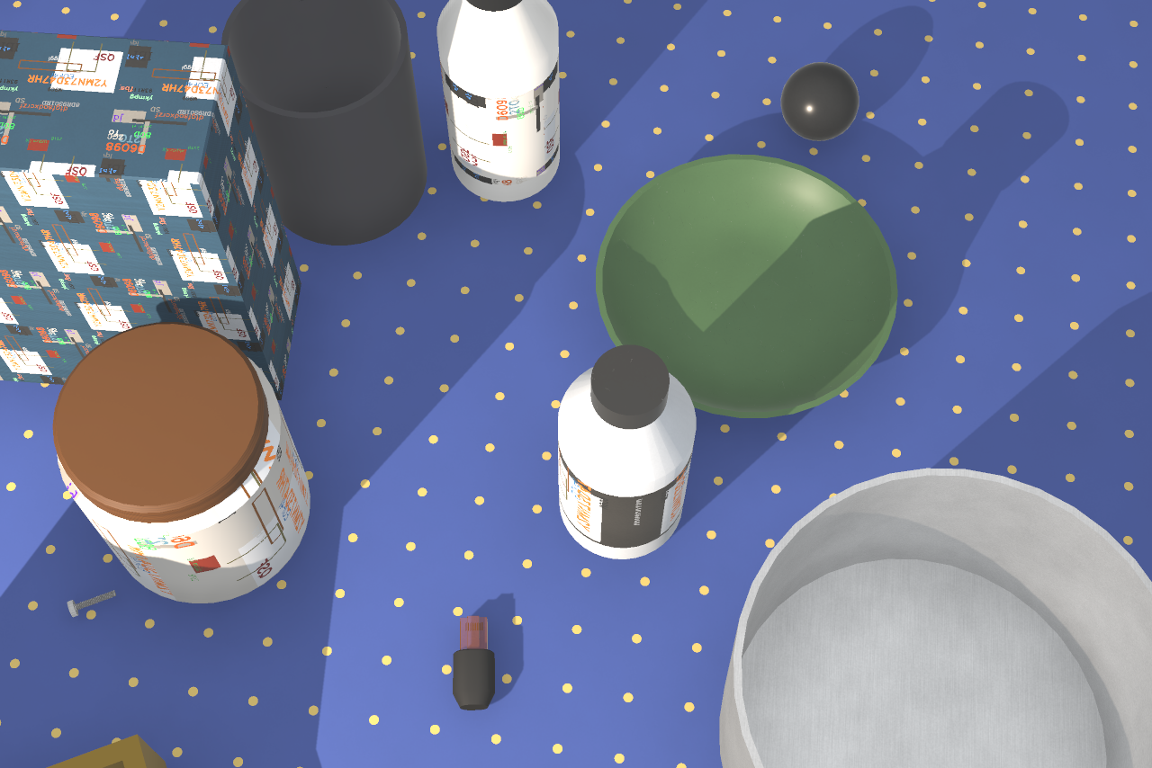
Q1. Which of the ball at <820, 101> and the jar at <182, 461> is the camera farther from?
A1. That would be the ball.

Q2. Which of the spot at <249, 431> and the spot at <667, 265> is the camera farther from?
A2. That would be the spot at <667, 265>.

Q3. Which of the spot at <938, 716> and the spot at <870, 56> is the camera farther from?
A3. That would be the spot at <870, 56>.

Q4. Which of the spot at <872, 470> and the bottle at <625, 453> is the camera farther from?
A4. That would be the spot at <872, 470>.

